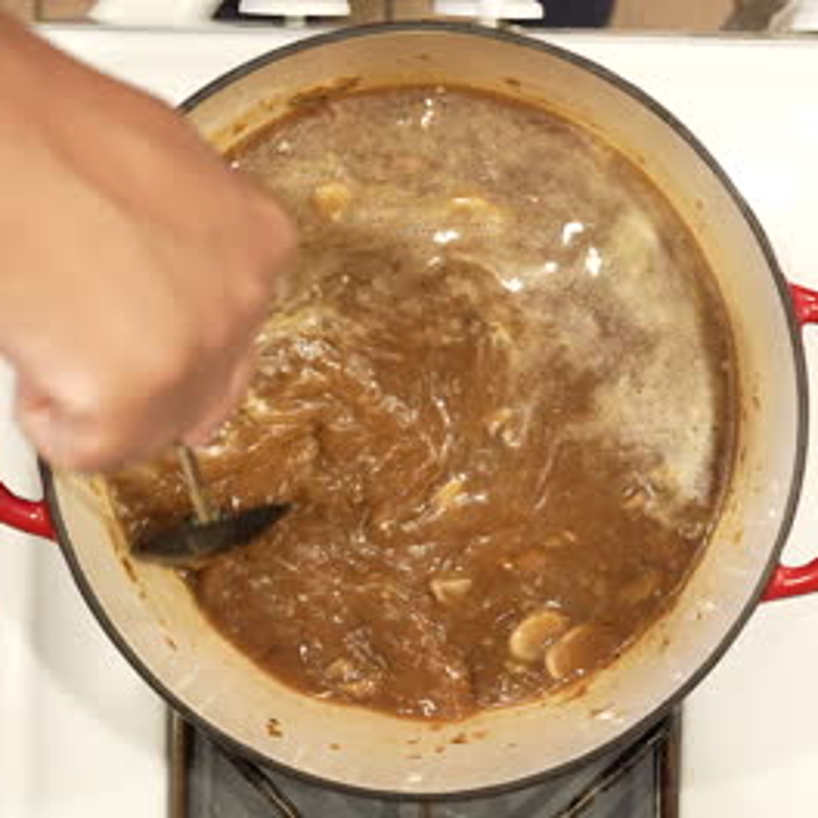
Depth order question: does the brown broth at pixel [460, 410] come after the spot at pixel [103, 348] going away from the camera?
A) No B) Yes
B

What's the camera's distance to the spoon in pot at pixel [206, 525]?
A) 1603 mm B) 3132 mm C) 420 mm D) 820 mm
D

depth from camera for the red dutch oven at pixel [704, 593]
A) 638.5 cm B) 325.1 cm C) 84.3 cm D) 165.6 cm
C

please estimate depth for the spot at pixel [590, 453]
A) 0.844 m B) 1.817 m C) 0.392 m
A

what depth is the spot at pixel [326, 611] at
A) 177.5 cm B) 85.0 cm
B

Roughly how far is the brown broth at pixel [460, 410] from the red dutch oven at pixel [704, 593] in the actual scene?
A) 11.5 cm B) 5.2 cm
A

